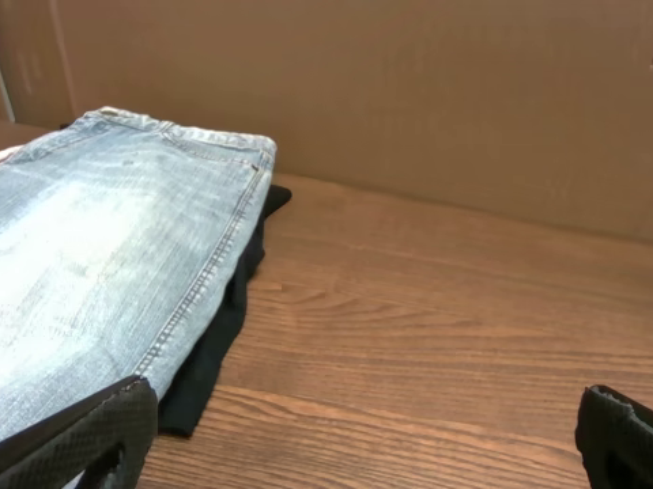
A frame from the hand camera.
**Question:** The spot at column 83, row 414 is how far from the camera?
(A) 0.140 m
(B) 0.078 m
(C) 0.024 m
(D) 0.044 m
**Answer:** (B) 0.078 m

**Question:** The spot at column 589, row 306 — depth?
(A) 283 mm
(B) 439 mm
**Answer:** (B) 439 mm

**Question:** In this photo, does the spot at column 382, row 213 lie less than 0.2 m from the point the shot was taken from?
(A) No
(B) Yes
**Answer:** (A) No

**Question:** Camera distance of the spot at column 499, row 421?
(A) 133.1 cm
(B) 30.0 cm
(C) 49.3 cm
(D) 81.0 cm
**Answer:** (B) 30.0 cm

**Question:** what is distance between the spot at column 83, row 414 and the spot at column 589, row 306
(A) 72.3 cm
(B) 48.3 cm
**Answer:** (B) 48.3 cm

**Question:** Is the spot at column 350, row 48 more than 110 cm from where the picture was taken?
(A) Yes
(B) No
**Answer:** (B) No

